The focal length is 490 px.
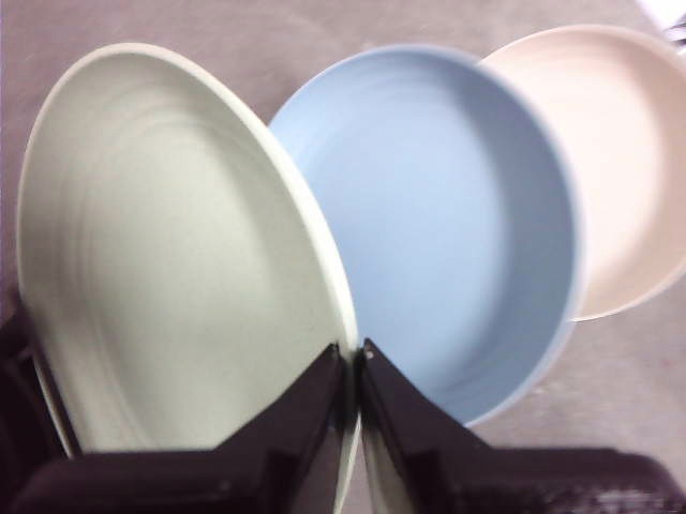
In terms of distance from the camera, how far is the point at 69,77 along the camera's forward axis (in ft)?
0.540

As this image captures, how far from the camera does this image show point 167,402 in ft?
0.650

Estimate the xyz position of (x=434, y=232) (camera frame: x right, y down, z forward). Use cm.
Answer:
(4.3, -1.3, 25.2)

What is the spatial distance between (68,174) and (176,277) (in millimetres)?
66

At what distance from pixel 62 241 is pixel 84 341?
0.153 feet

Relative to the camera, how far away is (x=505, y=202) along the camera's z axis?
22.7 centimetres

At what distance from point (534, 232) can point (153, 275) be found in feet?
0.530

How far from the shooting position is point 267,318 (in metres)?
0.157

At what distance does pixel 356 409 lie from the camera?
119 millimetres

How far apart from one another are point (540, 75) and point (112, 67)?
0.290m

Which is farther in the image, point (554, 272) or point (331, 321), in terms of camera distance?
point (554, 272)

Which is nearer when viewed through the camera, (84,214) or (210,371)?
(210,371)

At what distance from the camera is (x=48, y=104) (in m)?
0.176

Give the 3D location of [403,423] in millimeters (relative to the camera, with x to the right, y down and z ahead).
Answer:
(9, 29, 87)

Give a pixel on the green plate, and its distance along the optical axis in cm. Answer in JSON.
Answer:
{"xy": [173, 258], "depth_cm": 17.8}

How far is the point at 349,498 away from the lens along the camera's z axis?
299 millimetres

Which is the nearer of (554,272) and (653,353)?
(554,272)

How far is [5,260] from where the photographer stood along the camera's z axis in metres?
0.289
